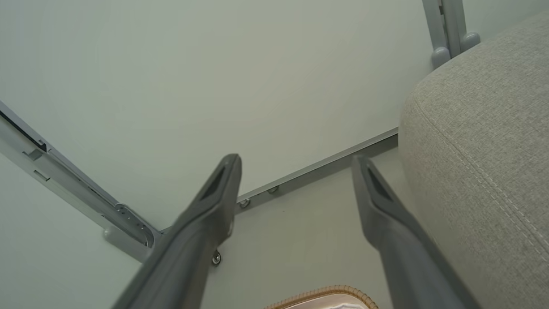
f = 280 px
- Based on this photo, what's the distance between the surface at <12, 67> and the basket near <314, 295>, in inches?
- Approx. 30.7 inches.
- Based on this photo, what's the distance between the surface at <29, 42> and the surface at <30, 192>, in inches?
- Approx. 12.8 inches.
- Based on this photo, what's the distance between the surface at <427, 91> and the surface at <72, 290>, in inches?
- Approx. 31.3 inches.
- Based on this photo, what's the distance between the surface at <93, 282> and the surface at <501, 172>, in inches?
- Approx. 31.8 inches.
